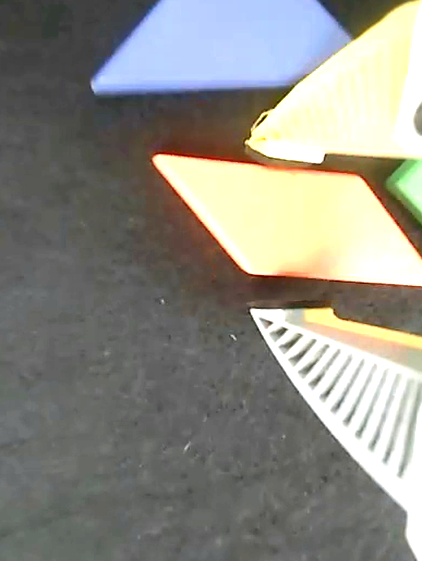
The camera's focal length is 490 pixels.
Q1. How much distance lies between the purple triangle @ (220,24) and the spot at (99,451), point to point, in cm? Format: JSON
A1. {"value_cm": 10.2}

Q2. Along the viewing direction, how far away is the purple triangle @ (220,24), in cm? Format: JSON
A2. {"value_cm": 11.0}

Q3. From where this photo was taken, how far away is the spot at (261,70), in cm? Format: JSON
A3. {"value_cm": 11.4}

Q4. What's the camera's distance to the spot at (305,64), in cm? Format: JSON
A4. {"value_cm": 11.6}

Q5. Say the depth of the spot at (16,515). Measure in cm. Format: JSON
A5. {"value_cm": 11.7}

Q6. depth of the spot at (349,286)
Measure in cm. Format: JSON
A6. {"value_cm": 12.8}

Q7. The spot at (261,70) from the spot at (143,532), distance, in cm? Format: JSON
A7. {"value_cm": 11.3}

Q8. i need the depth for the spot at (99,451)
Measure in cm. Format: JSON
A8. {"value_cm": 11.7}

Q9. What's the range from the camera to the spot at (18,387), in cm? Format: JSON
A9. {"value_cm": 11.3}

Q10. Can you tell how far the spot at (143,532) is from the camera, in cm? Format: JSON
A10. {"value_cm": 12.2}

